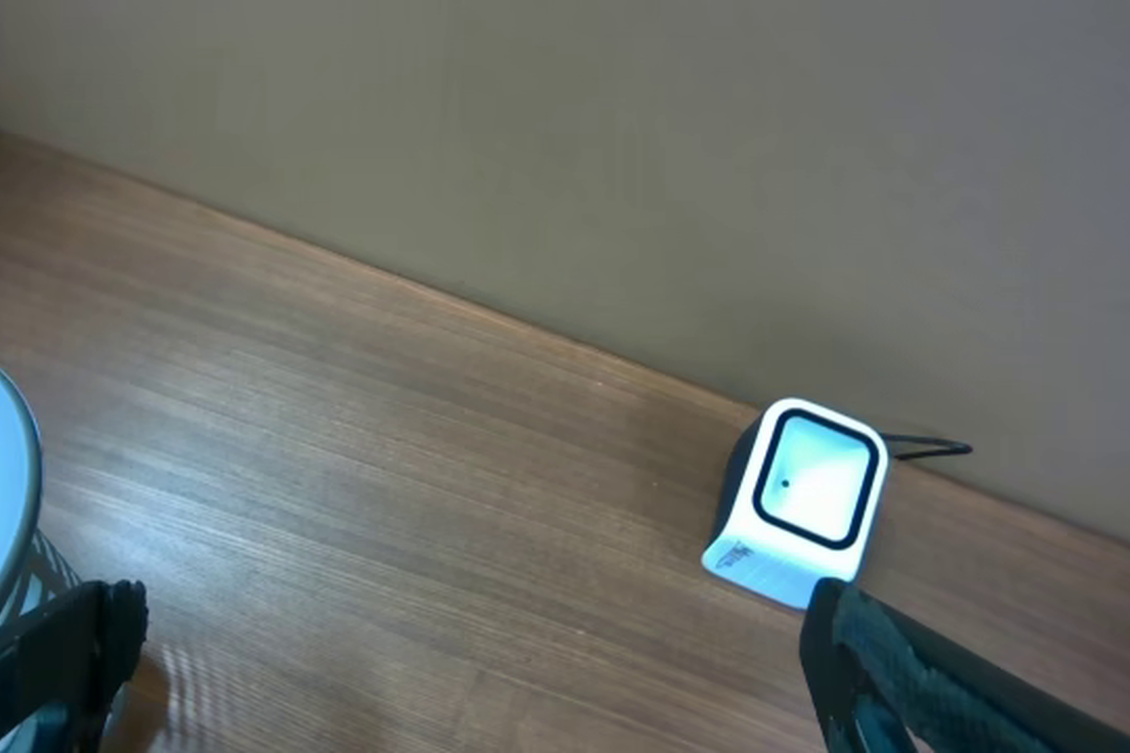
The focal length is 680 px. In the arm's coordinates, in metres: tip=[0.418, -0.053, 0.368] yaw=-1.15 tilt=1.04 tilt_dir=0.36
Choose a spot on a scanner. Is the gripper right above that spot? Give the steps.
Scanner: pixel (806, 503)
Spot straight below the gripper: below the image
Gap right in the image ≈ 0.265 m
Gap up in the image ≈ 0.157 m
Image right, in the arm's axes = (cos(yaw), sin(yaw)) = (cos(-1.15), sin(-1.15)) = (0.408, -0.913)
Image up, in the arm's axes = (-sin(yaw), cos(yaw)) = (0.913, 0.408)
Move = gap right × image right + gap up × image up = 0.265 × (0.408, -0.913) + 0.157 × (0.913, 0.408) = (0.251, -0.178) m
Target = tip + move = (0.418, -0.053) + (0.251, -0.178) = (0.669, -0.231) m
Distance to move = √(0.251² + (-0.178)²) = 0.308 m
Lined up (within 0.02 m)? 0.308 ≥ 0.02, so no
